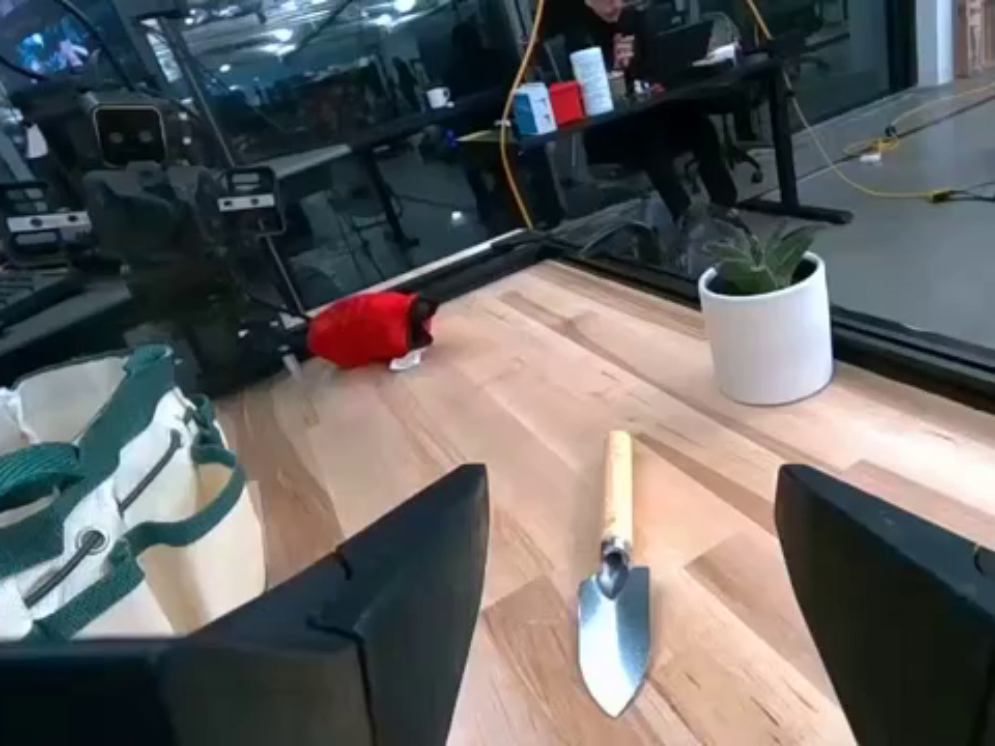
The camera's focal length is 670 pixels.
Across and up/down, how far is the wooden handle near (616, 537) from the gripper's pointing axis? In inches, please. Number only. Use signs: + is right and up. [0.2, -5.2]
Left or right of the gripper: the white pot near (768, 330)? right
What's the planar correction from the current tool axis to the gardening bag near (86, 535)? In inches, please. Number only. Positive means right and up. [-7.3, -3.1]
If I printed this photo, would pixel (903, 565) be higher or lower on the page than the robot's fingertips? lower
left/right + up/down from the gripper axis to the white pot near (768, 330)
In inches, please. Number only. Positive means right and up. [3.8, -2.3]
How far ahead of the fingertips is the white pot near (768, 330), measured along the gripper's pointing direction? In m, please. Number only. 0.279
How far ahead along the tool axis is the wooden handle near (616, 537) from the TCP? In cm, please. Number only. 18.0
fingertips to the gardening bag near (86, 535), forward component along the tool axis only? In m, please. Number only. 0.103
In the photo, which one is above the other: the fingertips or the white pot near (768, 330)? the white pot near (768, 330)
